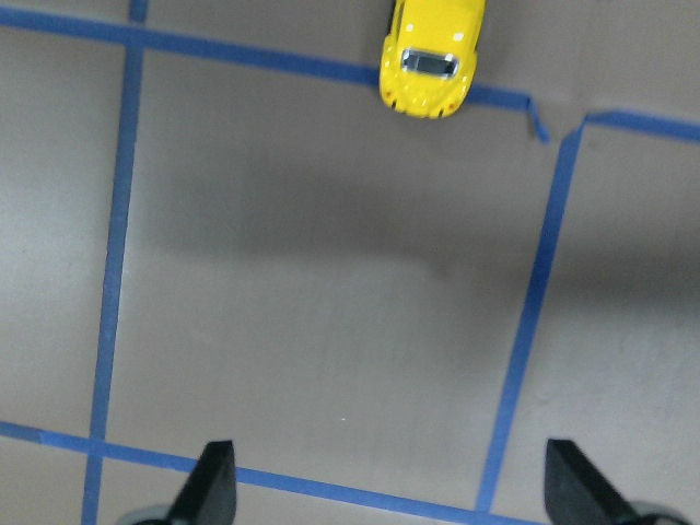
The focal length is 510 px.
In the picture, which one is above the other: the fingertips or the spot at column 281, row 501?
In the picture, the fingertips are above the spot at column 281, row 501.
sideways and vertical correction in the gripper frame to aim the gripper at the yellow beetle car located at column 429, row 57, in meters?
Go 0.025 m right and 0.149 m up.
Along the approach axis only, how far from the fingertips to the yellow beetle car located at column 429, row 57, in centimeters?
10.2 cm along the approach axis.
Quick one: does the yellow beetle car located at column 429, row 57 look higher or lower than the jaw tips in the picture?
In the picture, the yellow beetle car located at column 429, row 57 appears higher than the jaw tips.
